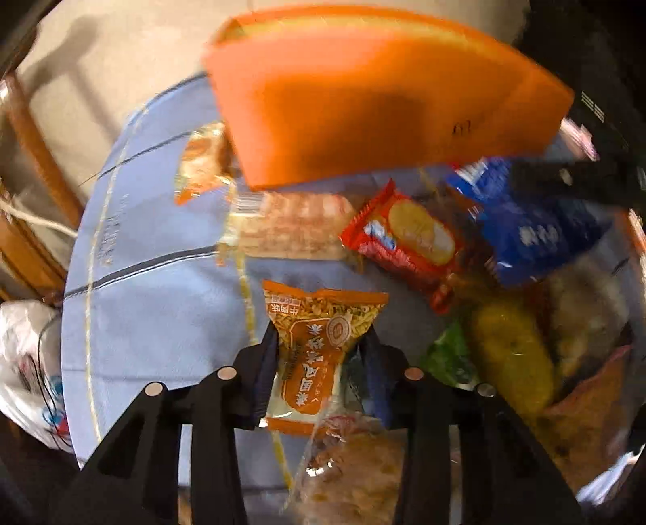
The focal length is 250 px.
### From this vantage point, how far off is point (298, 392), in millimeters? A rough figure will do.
Approximately 93 mm.

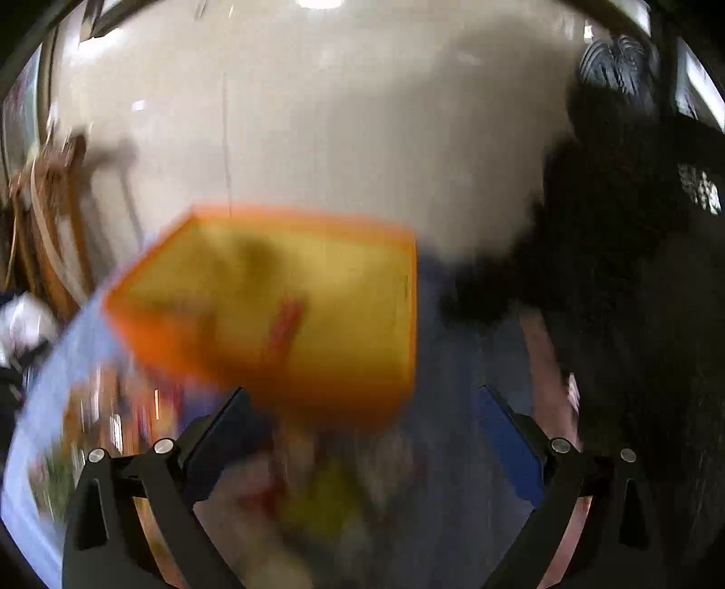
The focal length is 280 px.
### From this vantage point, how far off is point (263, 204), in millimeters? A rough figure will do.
Approximately 419 mm.

